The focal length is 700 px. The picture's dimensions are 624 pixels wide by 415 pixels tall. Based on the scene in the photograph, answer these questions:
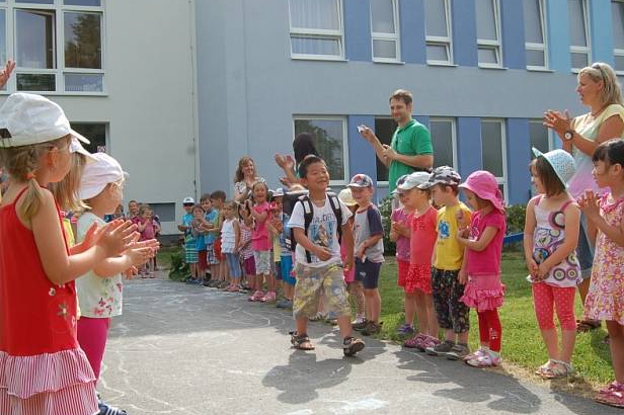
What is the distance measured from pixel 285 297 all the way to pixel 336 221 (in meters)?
3.14

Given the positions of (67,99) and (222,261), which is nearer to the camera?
(222,261)

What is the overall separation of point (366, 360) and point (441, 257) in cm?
105

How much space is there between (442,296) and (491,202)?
0.87 m

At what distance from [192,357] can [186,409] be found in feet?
4.89

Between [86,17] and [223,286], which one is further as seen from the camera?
[86,17]

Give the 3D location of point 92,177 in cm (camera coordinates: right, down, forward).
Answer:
(-125, -17, 394)

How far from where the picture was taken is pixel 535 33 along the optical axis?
67.8 ft

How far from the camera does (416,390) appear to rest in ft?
15.4

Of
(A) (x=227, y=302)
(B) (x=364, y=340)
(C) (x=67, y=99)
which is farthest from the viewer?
(C) (x=67, y=99)

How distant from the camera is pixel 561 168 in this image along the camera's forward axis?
520 centimetres

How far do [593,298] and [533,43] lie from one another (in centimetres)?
1747

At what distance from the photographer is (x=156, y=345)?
624cm

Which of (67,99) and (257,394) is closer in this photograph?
(257,394)

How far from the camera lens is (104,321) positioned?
3829 millimetres

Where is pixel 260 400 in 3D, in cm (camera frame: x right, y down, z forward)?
(-33, 123, 445)

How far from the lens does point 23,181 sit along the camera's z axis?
2.66m

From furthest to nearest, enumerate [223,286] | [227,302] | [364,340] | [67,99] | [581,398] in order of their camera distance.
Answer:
1. [67,99]
2. [223,286]
3. [227,302]
4. [364,340]
5. [581,398]

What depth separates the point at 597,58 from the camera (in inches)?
833

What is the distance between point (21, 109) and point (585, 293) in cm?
503

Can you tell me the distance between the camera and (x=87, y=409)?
263cm

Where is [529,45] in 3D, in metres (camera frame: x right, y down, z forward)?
(6.20, -4.65, 20.45)

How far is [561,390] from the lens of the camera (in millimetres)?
4695
